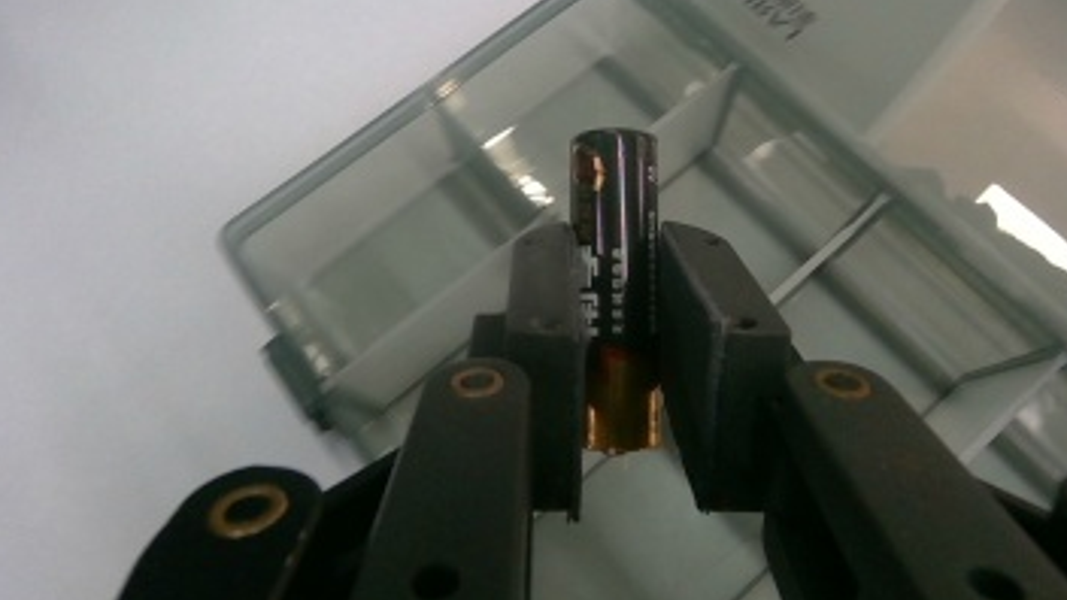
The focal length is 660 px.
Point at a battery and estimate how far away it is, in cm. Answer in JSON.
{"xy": [613, 153], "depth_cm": 9.8}
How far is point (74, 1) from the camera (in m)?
0.241
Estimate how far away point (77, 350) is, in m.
0.196
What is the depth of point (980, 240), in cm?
18.9
